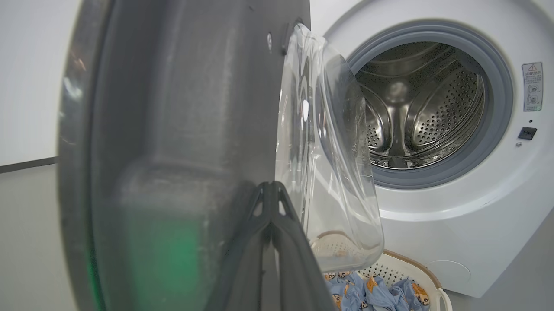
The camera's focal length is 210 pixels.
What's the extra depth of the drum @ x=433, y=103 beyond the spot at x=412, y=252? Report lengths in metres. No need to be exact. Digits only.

0.15

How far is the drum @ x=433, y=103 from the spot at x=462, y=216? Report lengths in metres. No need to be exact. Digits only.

0.38

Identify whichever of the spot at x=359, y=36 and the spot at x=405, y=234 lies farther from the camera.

spot at x=405, y=234

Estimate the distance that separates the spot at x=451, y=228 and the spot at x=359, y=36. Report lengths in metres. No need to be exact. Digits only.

0.45

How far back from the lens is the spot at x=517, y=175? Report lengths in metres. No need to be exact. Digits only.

0.38

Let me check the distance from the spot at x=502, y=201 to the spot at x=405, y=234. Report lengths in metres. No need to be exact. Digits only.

0.20

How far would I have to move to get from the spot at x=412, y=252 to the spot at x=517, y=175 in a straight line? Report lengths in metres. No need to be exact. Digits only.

0.28

